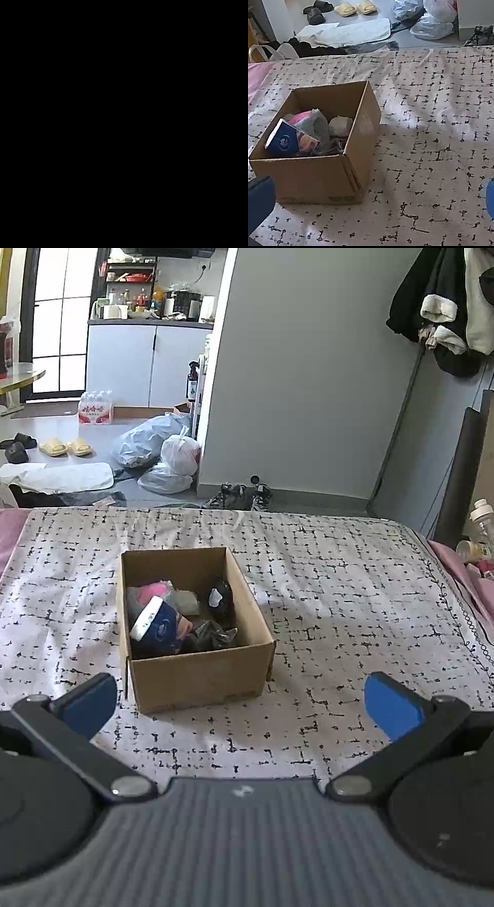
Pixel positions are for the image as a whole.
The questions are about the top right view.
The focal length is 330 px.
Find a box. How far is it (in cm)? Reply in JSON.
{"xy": [317, 175], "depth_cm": 44.0}
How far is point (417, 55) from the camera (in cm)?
79.8
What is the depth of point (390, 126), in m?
0.62
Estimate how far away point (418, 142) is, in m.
0.57
